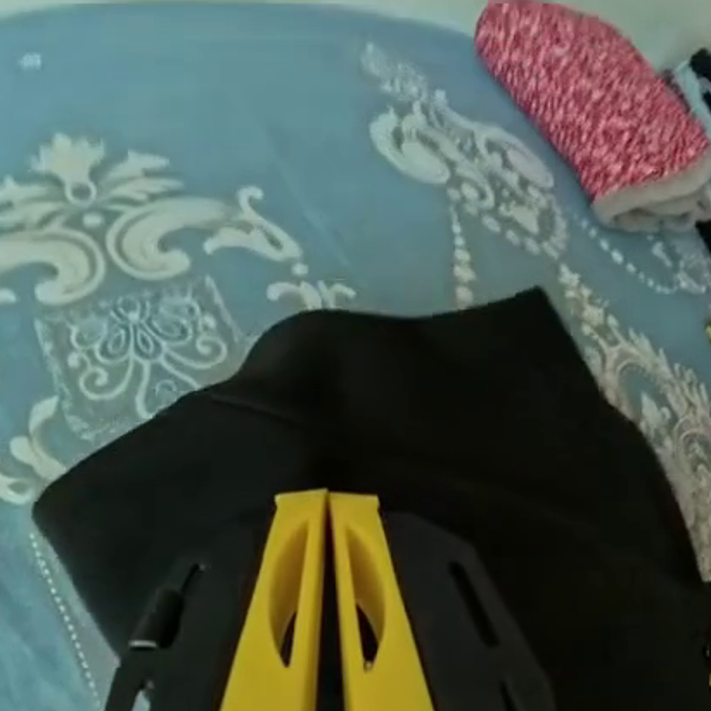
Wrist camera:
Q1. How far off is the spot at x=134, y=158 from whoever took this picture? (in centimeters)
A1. 39.9cm

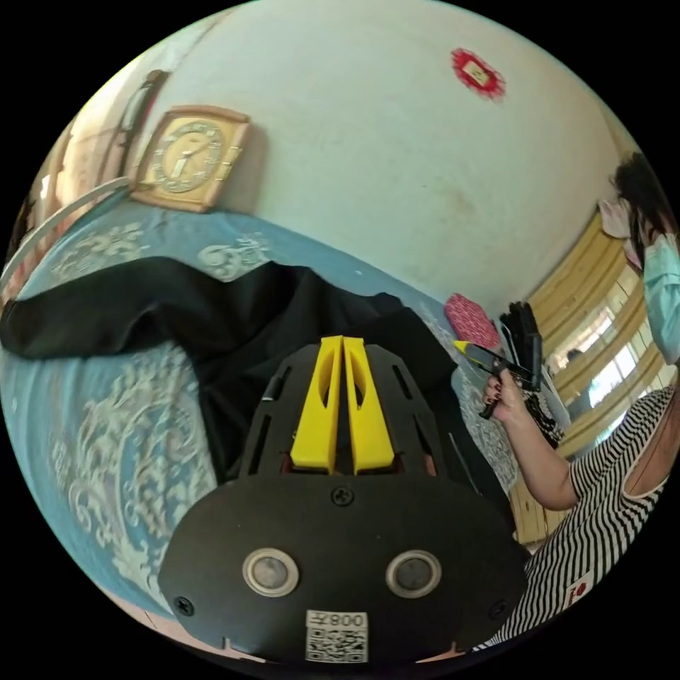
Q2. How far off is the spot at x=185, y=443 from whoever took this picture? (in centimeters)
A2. 20.9cm

